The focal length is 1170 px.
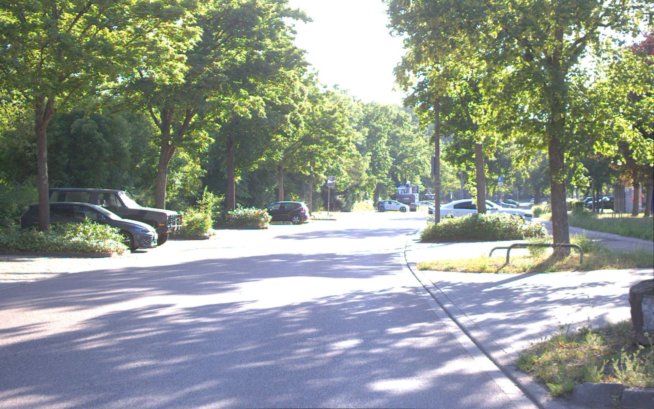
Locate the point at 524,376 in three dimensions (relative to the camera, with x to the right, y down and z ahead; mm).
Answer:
(1663, 1457, 9738)

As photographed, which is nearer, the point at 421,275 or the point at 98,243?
the point at 421,275

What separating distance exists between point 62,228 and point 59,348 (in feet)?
73.4

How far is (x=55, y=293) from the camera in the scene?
1792 cm

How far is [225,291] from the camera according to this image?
17.7 metres

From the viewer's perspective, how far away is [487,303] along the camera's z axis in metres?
16.0

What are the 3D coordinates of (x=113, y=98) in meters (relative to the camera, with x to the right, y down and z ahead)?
(-9.26, -4.43, 51.04)

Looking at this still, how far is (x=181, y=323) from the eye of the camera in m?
13.3

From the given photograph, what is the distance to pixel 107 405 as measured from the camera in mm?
8208

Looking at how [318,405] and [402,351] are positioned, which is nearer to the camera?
[318,405]

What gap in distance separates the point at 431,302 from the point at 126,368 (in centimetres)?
717

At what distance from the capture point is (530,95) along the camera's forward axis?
2546 cm

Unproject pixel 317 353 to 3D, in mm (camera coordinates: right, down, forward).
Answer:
(-69, 1440, 11023)

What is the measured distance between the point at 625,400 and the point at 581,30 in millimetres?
15441

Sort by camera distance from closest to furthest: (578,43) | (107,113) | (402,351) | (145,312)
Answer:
1. (402,351)
2. (145,312)
3. (578,43)
4. (107,113)

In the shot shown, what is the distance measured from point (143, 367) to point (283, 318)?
13.5 feet

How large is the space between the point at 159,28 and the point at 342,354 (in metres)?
25.7

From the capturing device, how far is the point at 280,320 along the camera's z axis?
1397 centimetres

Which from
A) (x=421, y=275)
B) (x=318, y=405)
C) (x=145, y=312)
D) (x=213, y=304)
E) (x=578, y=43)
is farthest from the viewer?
(x=578, y=43)

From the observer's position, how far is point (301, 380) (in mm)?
9387

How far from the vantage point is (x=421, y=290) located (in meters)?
18.3

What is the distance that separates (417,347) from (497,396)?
2.77 meters

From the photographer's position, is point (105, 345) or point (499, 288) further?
point (499, 288)
